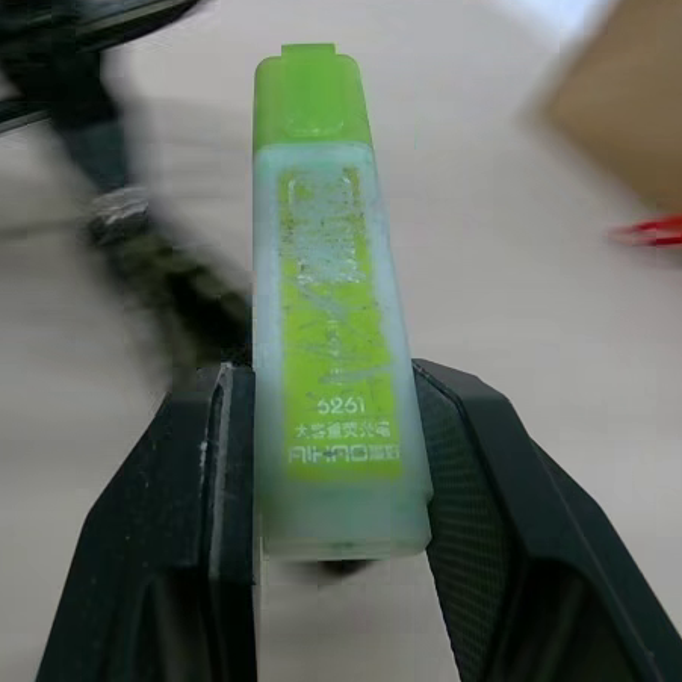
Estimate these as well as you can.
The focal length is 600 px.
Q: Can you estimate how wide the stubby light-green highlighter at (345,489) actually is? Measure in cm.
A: 2.3 centimetres
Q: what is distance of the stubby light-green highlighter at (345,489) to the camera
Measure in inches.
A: It's roughly 3.0 inches from the lens.
